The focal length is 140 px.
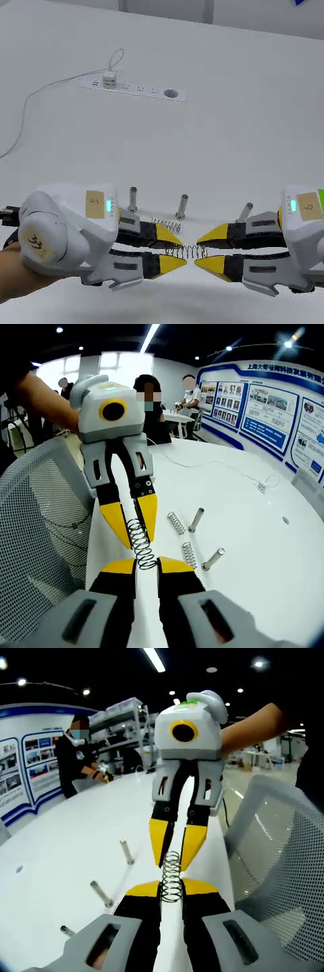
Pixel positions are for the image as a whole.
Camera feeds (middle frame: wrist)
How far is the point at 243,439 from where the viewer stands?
2.442m

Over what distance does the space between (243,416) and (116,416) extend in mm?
3100

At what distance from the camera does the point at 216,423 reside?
3.223 meters

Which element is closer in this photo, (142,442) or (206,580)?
(142,442)

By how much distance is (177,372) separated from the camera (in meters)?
3.575

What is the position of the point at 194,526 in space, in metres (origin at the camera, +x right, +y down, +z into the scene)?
(0.064, 0.078, 0.268)

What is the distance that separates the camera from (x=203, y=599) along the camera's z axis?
0.153 feet

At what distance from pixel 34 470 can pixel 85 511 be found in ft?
0.551

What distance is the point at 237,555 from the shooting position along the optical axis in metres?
0.239

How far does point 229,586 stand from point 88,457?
11.53 inches

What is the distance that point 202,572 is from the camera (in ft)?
0.667

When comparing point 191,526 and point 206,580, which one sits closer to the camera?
point 206,580

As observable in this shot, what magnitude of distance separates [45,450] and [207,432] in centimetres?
412.7

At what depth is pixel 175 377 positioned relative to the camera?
364.7 centimetres

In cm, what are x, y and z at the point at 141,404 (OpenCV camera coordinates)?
(-2.0, -8.9, 13.5)

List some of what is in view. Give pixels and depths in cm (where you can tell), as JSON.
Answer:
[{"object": "pins", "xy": [196, 520], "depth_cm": 25.9}, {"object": "spring", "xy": [140, 544]}]

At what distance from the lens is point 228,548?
252 millimetres

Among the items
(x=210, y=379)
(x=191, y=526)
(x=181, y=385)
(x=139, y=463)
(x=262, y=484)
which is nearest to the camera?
(x=139, y=463)
